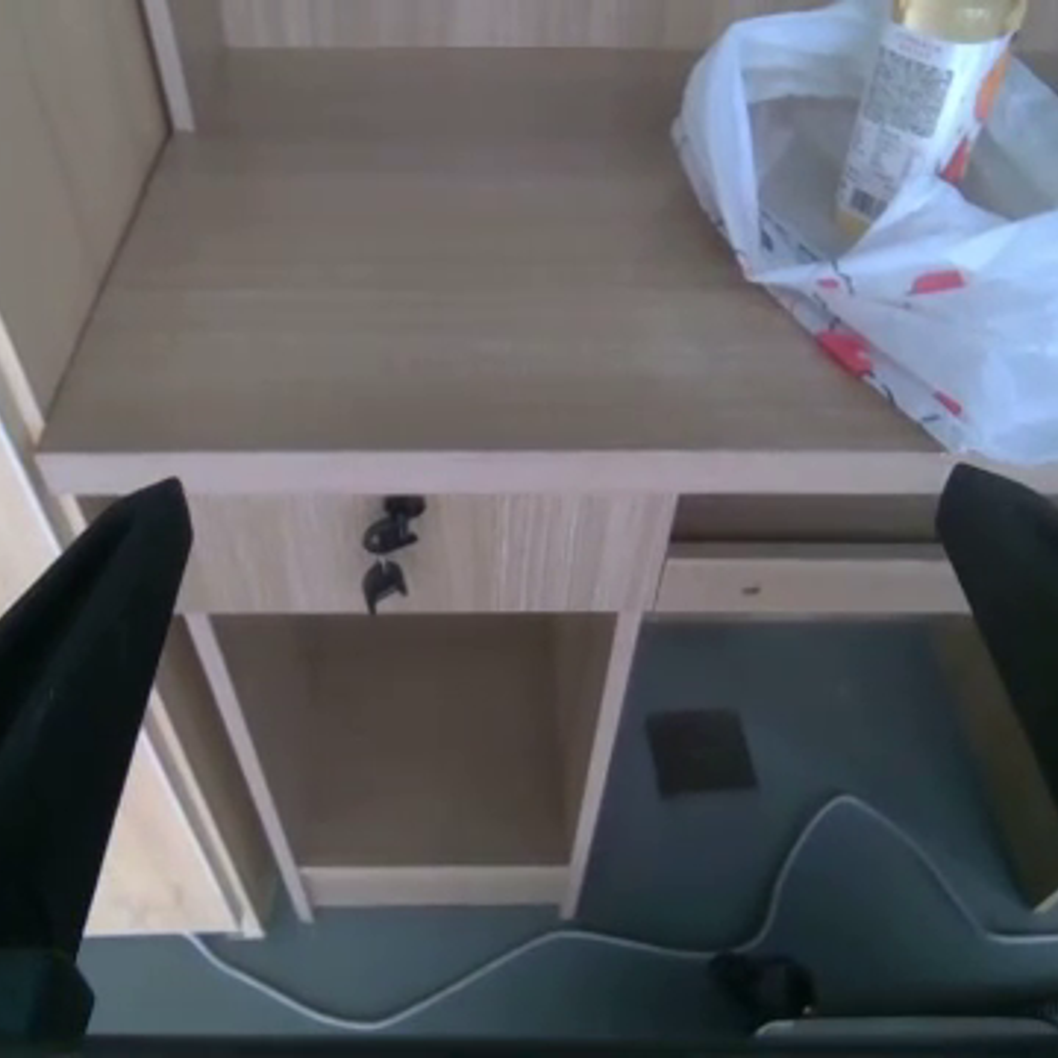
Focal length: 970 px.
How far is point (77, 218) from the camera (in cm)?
52.1
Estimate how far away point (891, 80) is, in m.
0.530
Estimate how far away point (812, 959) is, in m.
0.992
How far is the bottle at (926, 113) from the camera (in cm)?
53.7
